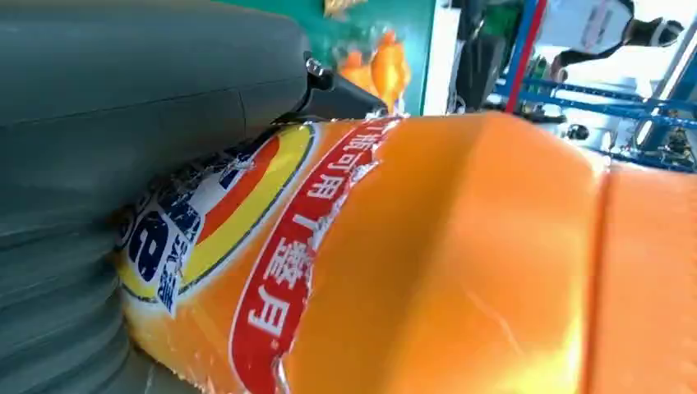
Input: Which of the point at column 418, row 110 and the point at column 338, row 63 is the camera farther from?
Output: point at column 418, row 110
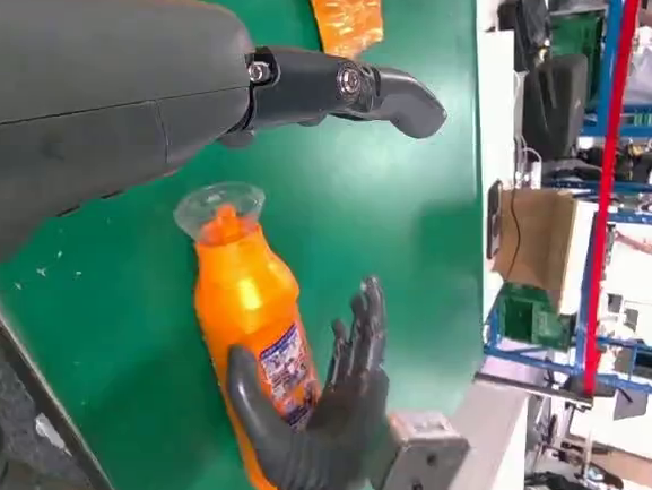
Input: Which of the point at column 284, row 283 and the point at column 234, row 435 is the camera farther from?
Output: point at column 234, row 435
